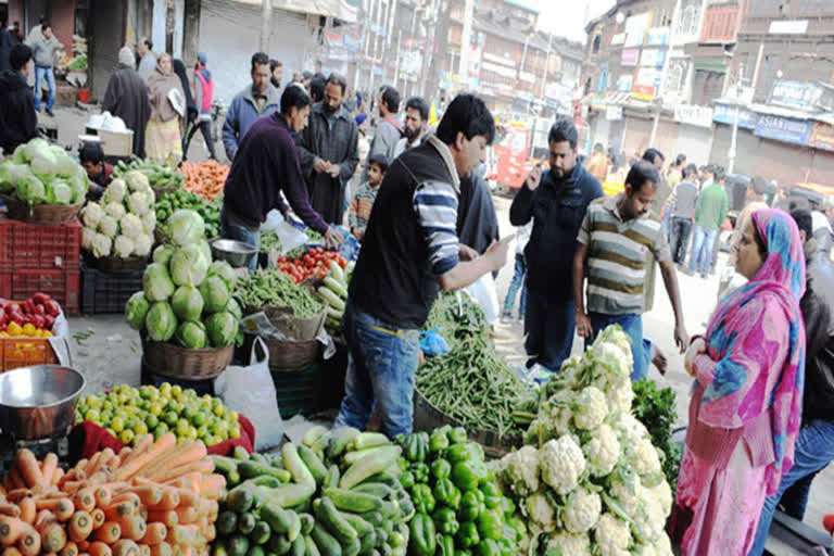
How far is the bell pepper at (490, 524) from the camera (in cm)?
250.8
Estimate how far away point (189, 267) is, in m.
4.24
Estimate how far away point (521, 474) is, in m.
2.88
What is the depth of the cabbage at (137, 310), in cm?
416.8
